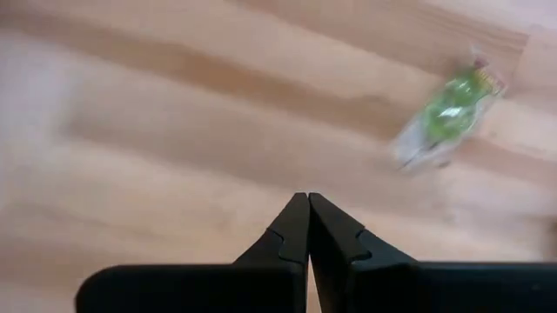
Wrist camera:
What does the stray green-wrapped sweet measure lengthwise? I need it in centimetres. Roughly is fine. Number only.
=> 4
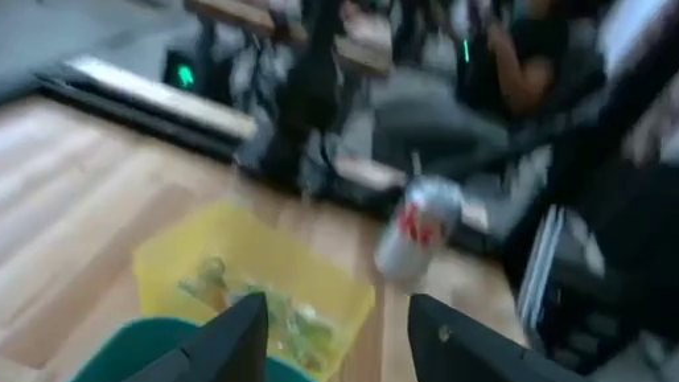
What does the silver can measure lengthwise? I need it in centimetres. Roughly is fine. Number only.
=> 13
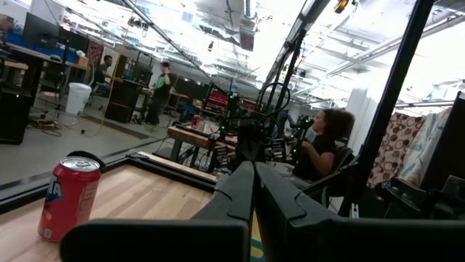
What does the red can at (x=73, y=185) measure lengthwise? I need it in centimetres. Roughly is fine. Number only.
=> 13
